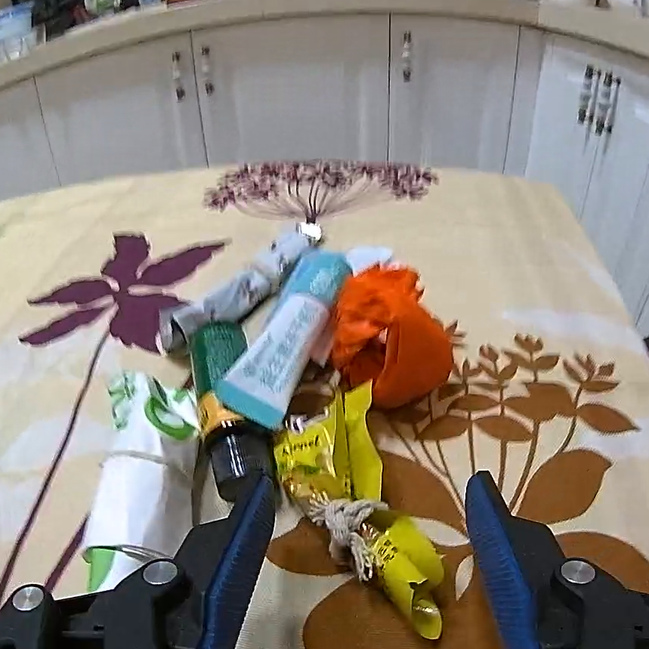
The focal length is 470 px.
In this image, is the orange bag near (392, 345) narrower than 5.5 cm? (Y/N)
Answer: Y.
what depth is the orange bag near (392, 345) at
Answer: Estimated at 5.9 in.
